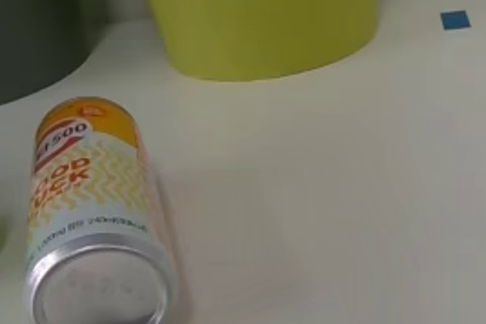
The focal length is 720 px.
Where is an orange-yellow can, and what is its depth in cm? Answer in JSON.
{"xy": [99, 250], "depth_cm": 23.7}
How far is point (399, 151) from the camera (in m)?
0.364
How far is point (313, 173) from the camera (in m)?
0.355
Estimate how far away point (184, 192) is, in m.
0.358
